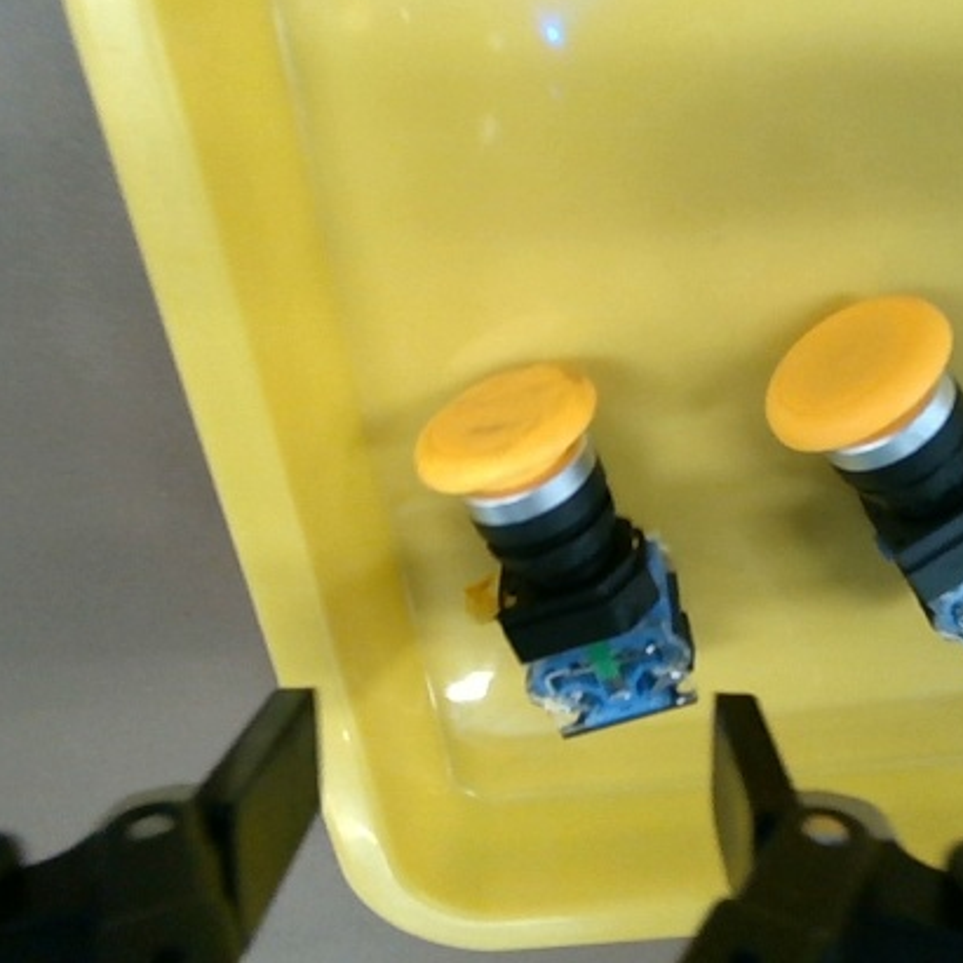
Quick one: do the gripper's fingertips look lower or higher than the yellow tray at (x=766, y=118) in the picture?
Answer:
lower
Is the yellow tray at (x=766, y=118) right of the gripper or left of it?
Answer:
right
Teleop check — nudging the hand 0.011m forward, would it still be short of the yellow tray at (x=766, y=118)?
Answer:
yep
